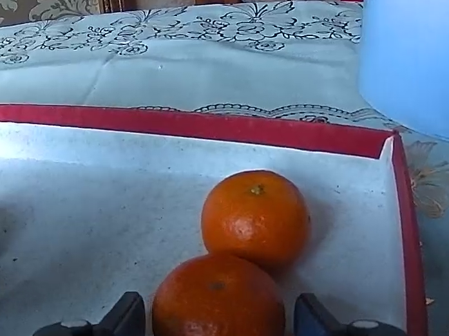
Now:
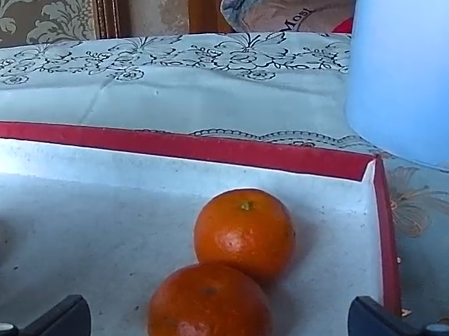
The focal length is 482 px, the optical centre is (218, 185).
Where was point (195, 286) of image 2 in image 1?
[202, 282]
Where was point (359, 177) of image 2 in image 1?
[376, 155]
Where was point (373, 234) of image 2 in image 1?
[392, 216]
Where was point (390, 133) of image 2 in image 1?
[405, 105]
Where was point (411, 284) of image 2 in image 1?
[433, 270]
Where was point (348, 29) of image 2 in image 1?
out of view
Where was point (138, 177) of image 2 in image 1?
[141, 158]
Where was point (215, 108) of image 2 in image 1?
[222, 81]
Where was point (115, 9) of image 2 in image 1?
out of view
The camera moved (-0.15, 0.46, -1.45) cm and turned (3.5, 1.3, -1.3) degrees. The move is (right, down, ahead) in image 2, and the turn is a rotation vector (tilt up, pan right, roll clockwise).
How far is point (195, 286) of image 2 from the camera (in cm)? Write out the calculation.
In image 1: (202, 282)
Lens distortion: small
With the camera's turn undone = (202, 282) rotated by (-3.5, -1.3, 1.3) degrees = (188, 313)
Parallax in y = 313 − 286 = 27 px
Pixels from centre = 313 − 185 = 128 px
Depth = (focal length × move down − pixels from centre × move ahead) ÷ parallax = (482 × 0.46 − 128 × (-1.45)) ÷ 27 = (221.72 − (-185.6)) ÷ 27 = 407.32 ÷ 27 = 15.1 cm
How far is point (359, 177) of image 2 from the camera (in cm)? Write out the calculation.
In image 1: (376, 155)
Lens distortion: too large to triangulate
Depth by eye ≈ 23.5 cm
